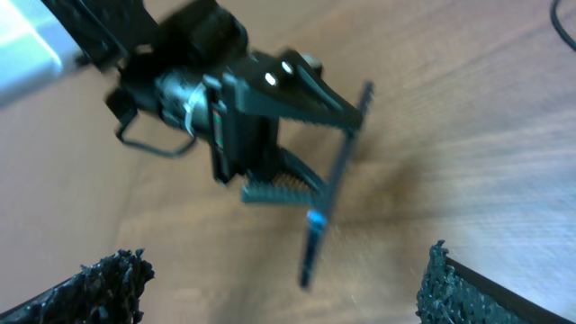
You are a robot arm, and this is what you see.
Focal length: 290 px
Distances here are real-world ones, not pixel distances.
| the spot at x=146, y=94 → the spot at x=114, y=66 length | 3.0 centimetres |
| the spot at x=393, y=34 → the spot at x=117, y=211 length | 82.7 centimetres |
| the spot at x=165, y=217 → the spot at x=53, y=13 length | 55.9 centimetres |
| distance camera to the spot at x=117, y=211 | 83.2 centimetres |
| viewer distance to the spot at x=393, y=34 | 43.3 centimetres |
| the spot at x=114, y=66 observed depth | 22.6 centimetres |
